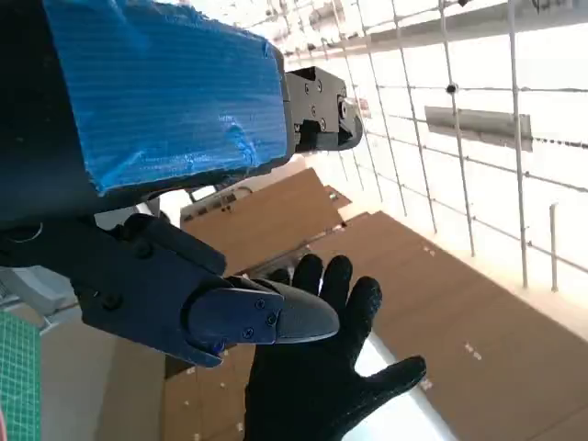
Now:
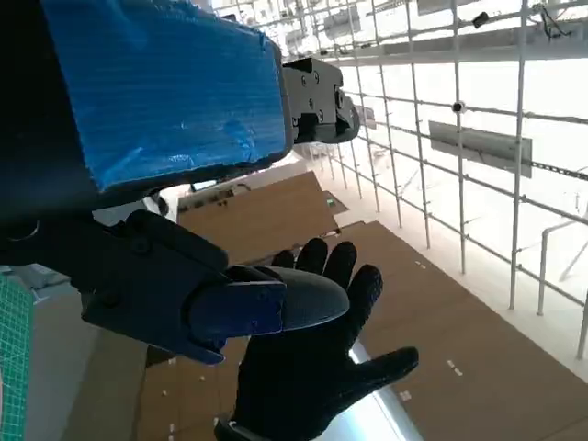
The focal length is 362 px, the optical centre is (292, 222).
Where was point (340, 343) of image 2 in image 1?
[343, 357]
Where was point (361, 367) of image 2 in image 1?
[367, 382]
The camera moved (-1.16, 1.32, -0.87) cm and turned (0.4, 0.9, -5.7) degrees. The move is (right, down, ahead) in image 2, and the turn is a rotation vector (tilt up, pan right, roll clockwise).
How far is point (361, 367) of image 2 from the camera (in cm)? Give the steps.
Same point in image 1: (367, 382)
Lens distortion: small
With the camera's turn undone = (367, 382) rotated by (-0.4, -0.9, 5.7) degrees = (345, 391)
Shift in y = 391 − 367 = 24 px
Pixels from centre = 391 − 222 = 169 px
Depth = (focal length × move down − pixels from centre × move ahead) / shift = (362 × 1.32 − 169 × (-0.87)) / 24 = (477.84 − (-147.03)) / 24 = 624.87 / 24 = 26.0 cm
